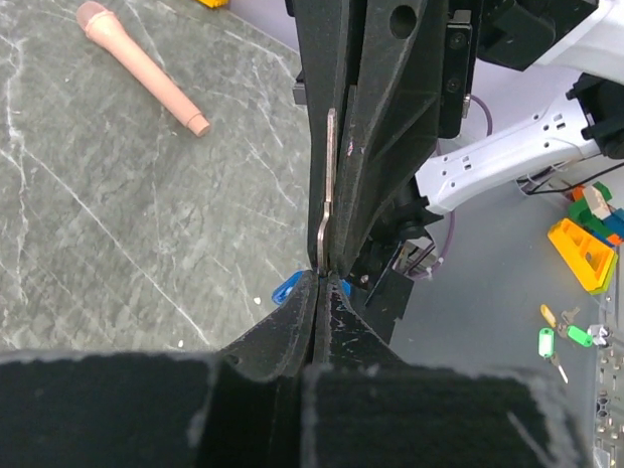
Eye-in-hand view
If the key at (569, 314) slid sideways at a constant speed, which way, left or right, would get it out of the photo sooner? Right.
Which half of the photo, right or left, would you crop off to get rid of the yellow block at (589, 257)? Right.
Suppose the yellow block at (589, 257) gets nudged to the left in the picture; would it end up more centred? Yes.
